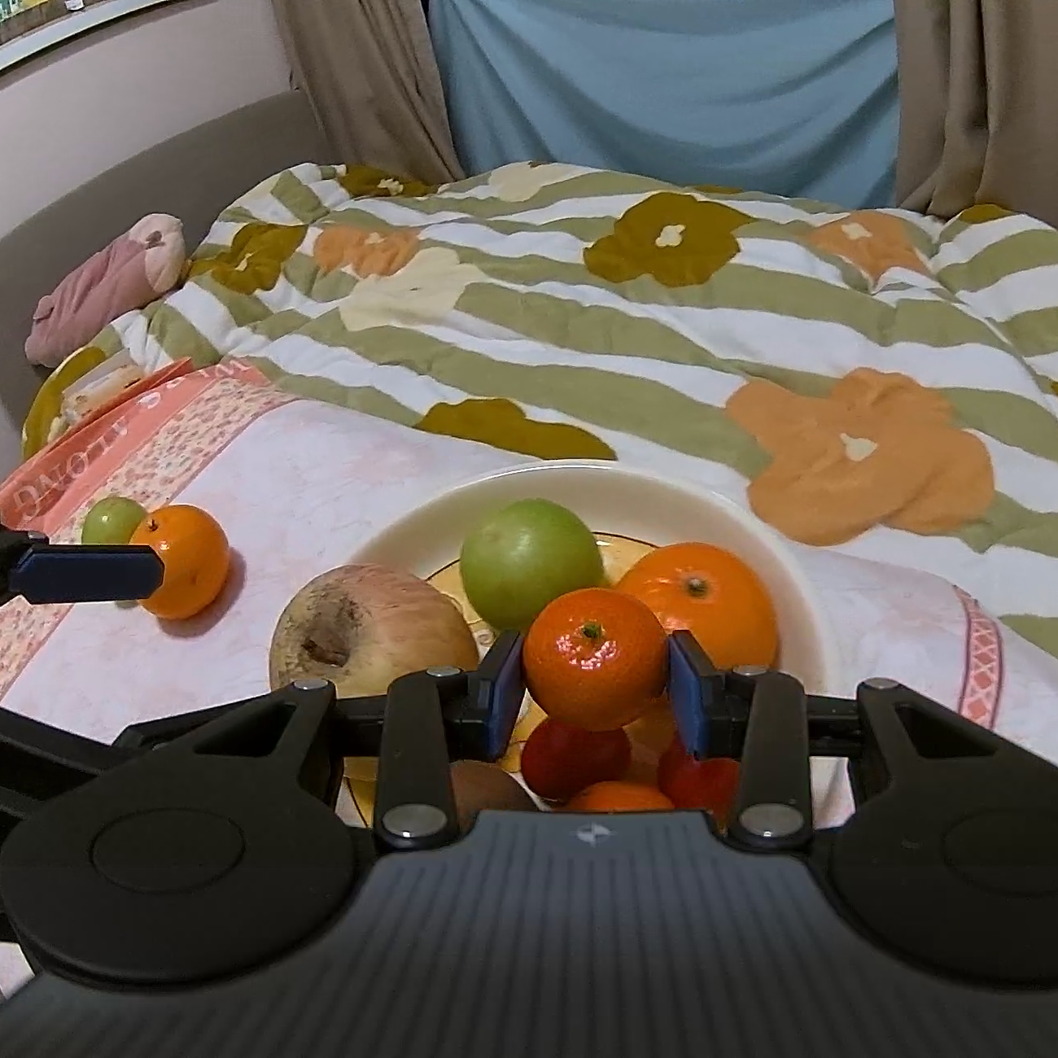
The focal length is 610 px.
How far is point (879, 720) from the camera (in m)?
0.08
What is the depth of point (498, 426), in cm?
64.5
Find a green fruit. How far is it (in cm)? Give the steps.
Position in the image: (534, 553)
Edges: (468, 598), (585, 525)
Span in pixels = sqrt((585 - 468)**2 + (598 - 525)**2) = 138 px
True span ~ 5.1 cm
Depth = focal length * true span / span in pixels = 610 * 5.1 / 138 = 22.5 cm
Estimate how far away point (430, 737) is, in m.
0.08
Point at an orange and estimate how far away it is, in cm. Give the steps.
Position in the image: (701, 589)
Edges: (652, 552), (775, 655)
Span in pixels = sqrt((775 - 652)**2 + (655 - 552)**2) = 160 px
True span ~ 5.3 cm
Depth = focal length * true span / span in pixels = 610 * 5.3 / 160 = 20.2 cm
